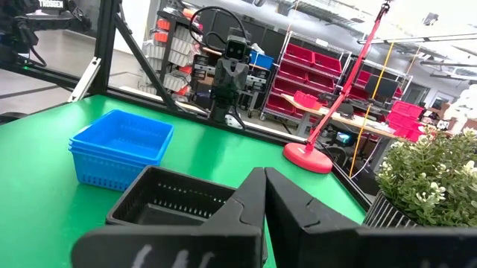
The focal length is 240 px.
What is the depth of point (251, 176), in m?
0.096
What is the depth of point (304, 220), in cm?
6.1
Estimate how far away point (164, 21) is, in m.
2.524
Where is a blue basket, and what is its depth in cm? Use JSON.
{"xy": [105, 138], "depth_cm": 42.2}
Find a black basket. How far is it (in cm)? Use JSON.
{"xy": [168, 198], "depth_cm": 32.0}
